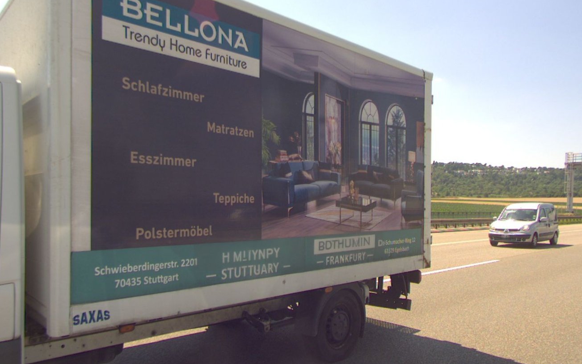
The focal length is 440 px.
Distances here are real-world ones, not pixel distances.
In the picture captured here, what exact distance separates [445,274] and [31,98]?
9.30 metres

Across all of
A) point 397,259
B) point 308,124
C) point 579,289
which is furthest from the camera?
point 579,289

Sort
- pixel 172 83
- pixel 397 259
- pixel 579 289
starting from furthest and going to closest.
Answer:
1. pixel 579 289
2. pixel 397 259
3. pixel 172 83

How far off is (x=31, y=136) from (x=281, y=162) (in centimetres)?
184

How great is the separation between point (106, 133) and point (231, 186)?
0.96m

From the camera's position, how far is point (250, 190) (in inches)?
134

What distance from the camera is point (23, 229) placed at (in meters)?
2.38

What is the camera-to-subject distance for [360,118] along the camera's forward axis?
174 inches

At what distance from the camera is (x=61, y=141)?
2.89 metres

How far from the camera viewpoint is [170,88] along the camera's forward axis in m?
2.93

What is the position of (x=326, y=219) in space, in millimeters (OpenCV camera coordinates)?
(319, 324, 4033)

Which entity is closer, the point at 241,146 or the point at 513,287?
the point at 241,146

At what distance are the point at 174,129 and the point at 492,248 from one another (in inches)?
631

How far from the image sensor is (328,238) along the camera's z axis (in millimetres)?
4020

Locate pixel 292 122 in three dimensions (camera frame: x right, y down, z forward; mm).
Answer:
(8, -472, 3732)

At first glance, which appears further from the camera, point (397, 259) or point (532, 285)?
point (532, 285)

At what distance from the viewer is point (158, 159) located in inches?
116

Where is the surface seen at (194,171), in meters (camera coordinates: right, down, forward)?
(-0.67, -0.07, 3.05)

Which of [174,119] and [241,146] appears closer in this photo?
[174,119]

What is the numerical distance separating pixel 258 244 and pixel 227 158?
699mm

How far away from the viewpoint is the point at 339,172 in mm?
4169

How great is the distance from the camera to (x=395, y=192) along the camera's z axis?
4.82 metres

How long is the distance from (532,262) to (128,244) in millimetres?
12458
